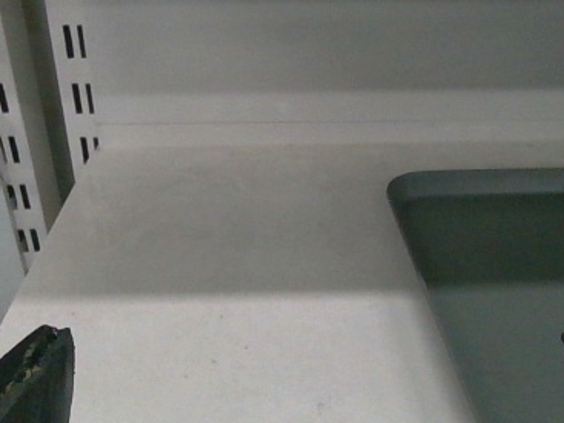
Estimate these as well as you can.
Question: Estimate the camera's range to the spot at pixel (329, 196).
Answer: 464mm

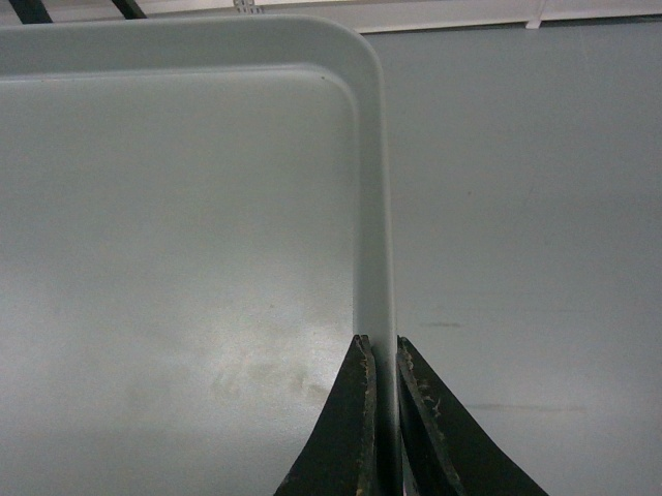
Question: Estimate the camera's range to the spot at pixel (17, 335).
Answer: 116mm

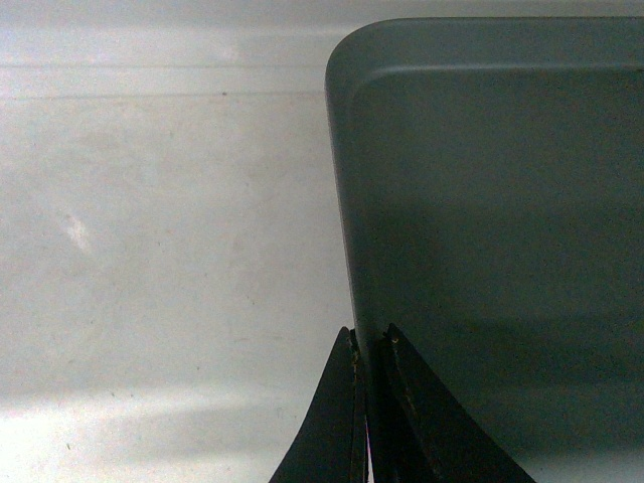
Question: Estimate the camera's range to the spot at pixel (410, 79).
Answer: 159mm

